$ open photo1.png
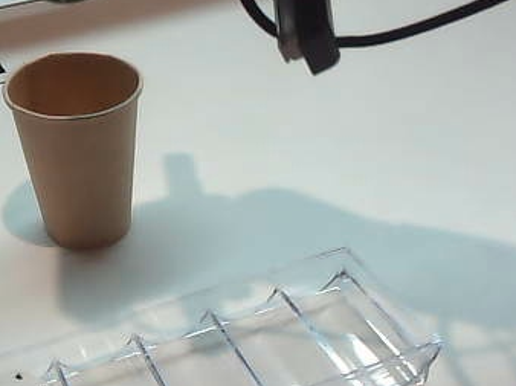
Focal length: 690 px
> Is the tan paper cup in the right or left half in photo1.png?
left
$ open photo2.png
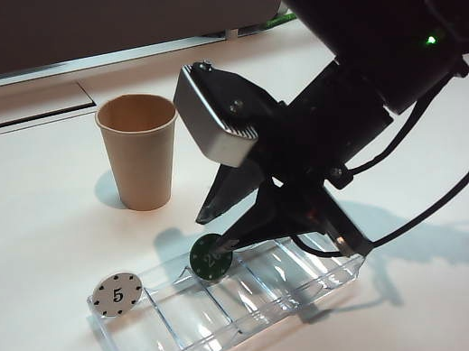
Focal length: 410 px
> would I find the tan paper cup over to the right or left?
left
